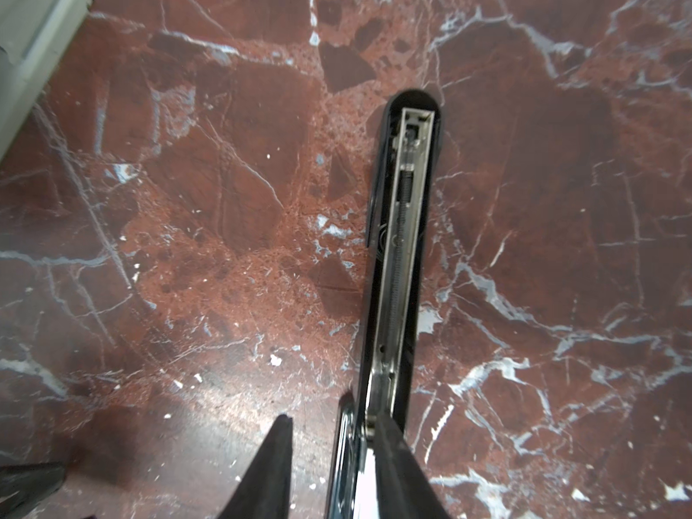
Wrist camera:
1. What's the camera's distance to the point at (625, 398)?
Approximately 16.0 centimeters.
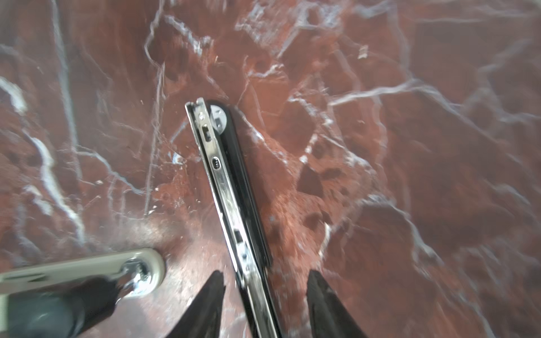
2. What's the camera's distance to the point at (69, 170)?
Approximately 18.8 centimeters.
